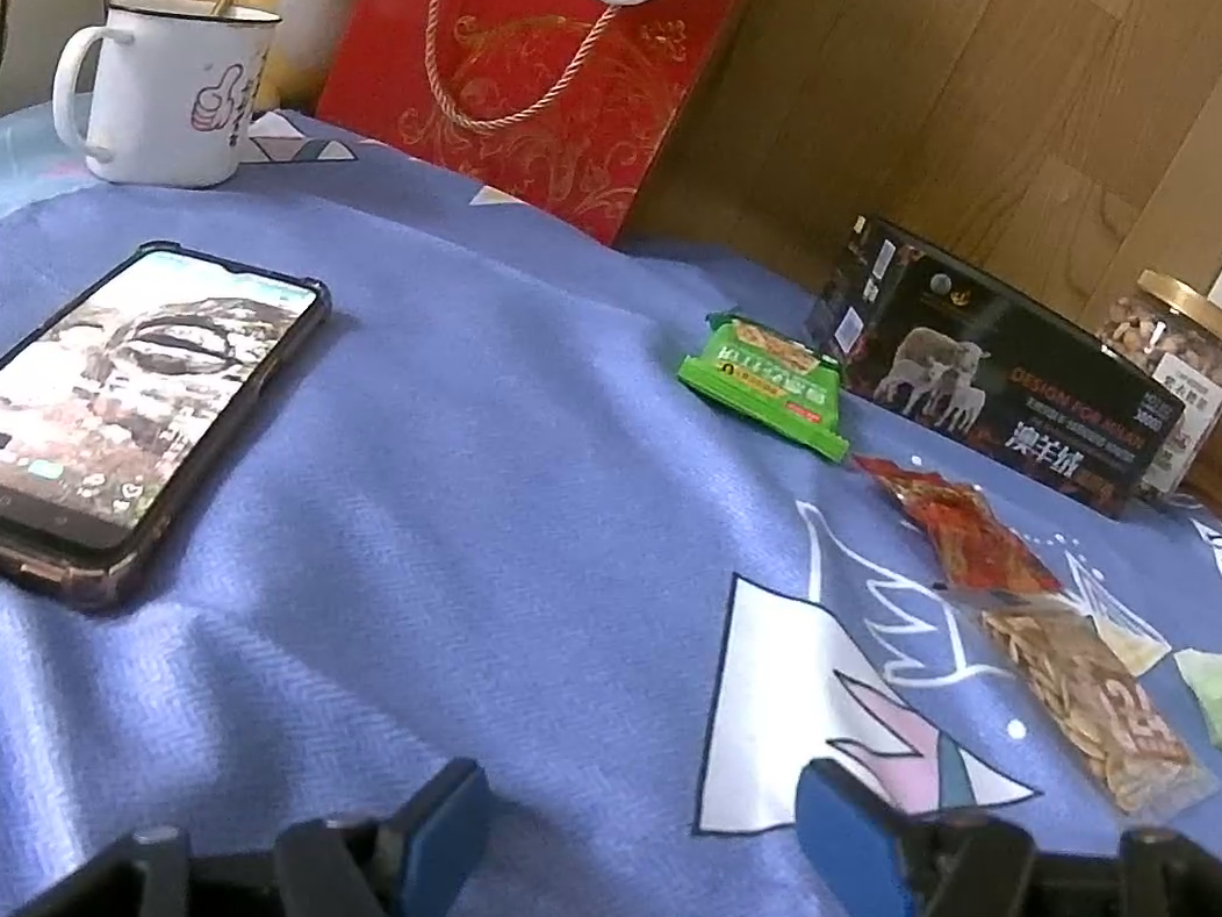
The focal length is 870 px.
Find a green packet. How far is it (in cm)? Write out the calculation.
Pixel: (752, 367)
Endpoints: (705, 346), (837, 413)
Apparent span = sqrt((837 - 705)^2 + (413 - 346)^2) = 148 px
Physical span ≈ 6.0 cm
Depth = focal length * physical span / apparent span = 870 * 6.0 / 148 = 35.3 cm
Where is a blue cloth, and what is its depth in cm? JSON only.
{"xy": [474, 530], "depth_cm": 21.8}
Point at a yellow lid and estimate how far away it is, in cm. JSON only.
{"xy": [1165, 289], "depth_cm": 49.9}
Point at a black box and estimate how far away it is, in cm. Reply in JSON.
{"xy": [939, 342], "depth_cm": 41.6}
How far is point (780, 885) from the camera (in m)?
0.17
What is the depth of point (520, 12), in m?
0.40
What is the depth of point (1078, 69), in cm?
47.5
